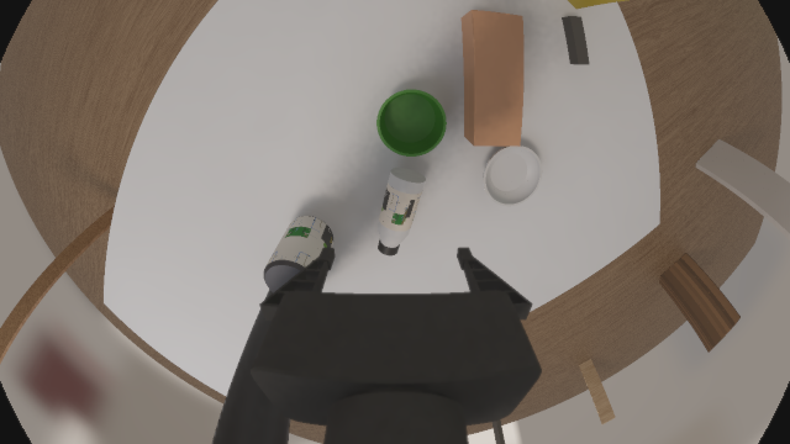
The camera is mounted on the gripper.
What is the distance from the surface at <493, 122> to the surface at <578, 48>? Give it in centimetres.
17.0 cm
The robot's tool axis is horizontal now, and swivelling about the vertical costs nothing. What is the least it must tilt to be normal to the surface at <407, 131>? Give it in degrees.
90°
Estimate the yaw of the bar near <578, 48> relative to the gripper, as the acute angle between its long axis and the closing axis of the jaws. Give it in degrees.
74°
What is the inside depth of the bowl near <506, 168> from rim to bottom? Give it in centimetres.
1.6 cm
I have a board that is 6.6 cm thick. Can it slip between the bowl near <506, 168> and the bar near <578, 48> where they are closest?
Yes
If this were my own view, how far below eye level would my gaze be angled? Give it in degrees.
58°
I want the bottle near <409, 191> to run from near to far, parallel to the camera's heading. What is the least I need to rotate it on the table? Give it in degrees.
14°
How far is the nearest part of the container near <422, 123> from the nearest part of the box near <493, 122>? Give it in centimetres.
2.9 cm
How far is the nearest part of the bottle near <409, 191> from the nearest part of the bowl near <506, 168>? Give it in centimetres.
7.5 cm
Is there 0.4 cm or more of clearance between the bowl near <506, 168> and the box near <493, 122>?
Yes
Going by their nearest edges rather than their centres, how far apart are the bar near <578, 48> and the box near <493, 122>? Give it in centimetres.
8.5 cm
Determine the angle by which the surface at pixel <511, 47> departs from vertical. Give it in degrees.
90°
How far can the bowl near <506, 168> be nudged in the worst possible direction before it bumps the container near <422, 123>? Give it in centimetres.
7.2 cm
